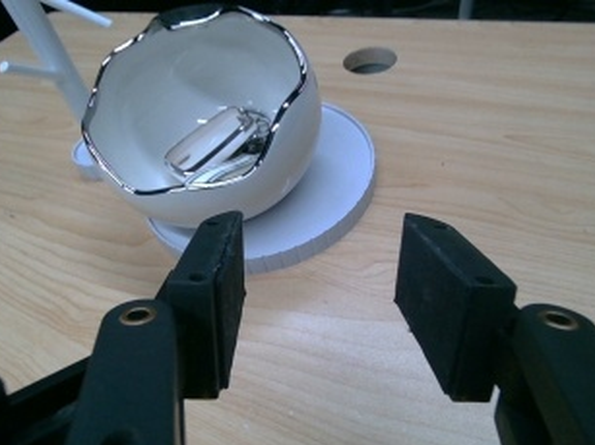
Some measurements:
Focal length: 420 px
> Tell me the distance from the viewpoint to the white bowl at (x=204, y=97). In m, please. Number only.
0.300
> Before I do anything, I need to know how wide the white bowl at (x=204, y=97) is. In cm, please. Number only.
12.4
